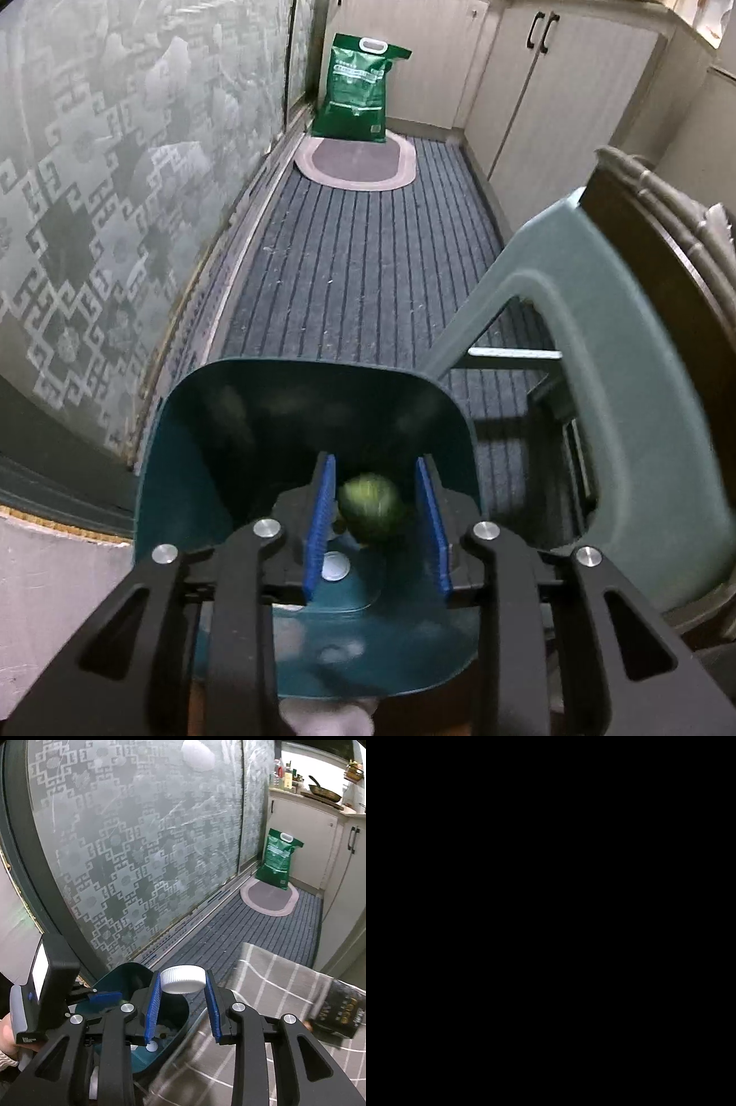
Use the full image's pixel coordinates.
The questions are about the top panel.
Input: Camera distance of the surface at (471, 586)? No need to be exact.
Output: 6 cm.
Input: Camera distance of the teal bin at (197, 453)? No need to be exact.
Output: 27 cm.
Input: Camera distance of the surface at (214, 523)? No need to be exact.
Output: 31 cm.
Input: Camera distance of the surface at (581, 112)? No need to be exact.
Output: 43 cm.
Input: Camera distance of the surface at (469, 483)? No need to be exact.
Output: 22 cm.
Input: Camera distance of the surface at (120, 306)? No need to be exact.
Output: 28 cm.
